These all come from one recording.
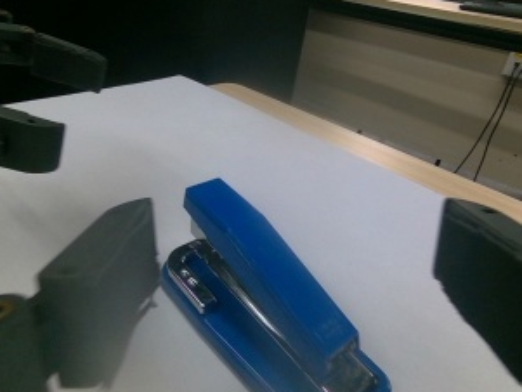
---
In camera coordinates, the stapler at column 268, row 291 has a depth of 16.8 cm.
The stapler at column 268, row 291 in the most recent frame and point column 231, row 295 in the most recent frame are 3.2 cm apart.
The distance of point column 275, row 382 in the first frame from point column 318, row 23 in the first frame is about 156.1 cm.
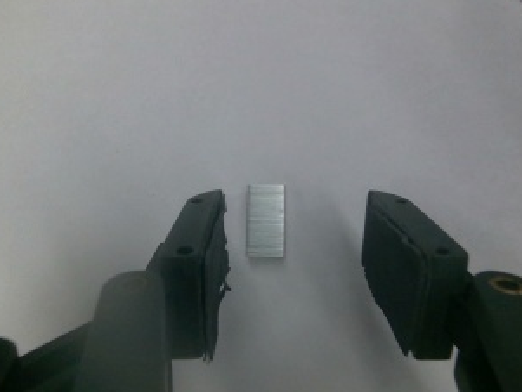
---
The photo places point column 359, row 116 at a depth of 13.8 cm.
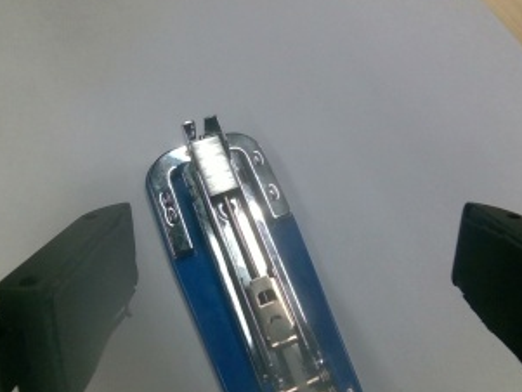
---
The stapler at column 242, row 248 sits 14.1 cm from the camera.
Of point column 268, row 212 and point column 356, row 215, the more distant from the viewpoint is point column 356, row 215.
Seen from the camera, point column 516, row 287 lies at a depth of 7.6 cm.
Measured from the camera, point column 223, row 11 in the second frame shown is 15.0 cm away.
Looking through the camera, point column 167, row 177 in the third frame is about 16.4 cm away.
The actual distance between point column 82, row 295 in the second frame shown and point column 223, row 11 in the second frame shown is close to 12.1 cm.
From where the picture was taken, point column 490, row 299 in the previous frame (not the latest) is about 6.1 cm away.
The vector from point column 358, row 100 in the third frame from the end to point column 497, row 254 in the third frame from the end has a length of 152.3 cm.
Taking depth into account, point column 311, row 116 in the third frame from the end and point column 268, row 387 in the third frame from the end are 41.6 cm apart.
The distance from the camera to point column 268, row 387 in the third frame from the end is 16.7 cm.
